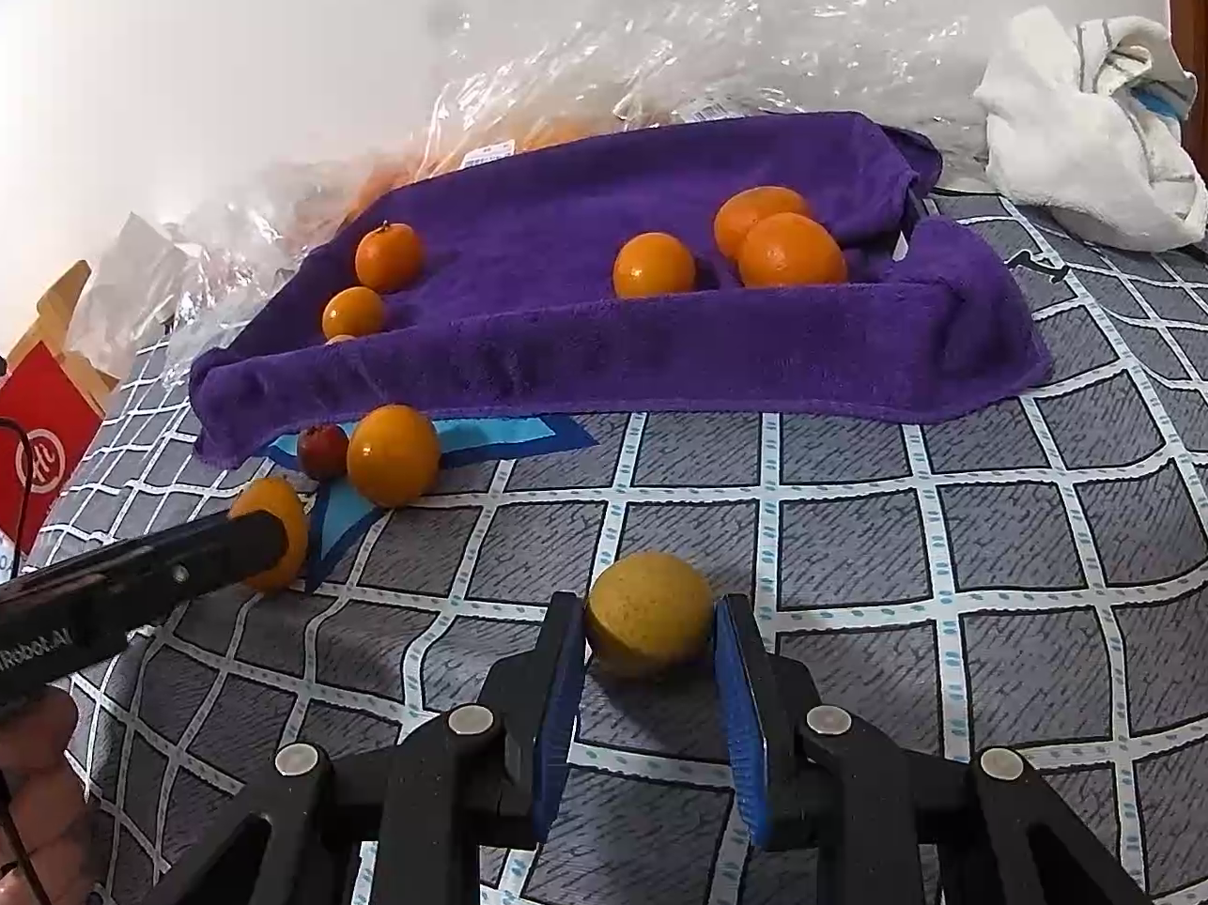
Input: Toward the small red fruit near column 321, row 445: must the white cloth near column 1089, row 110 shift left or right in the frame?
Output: left
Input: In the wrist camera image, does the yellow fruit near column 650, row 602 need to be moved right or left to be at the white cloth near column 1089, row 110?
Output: right
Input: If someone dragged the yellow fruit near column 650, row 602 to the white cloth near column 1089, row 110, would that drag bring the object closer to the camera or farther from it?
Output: farther
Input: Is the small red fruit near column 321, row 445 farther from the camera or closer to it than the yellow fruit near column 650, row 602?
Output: farther
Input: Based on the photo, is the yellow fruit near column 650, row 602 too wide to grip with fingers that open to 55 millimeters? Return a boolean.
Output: False
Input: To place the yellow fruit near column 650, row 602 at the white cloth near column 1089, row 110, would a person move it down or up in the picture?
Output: up
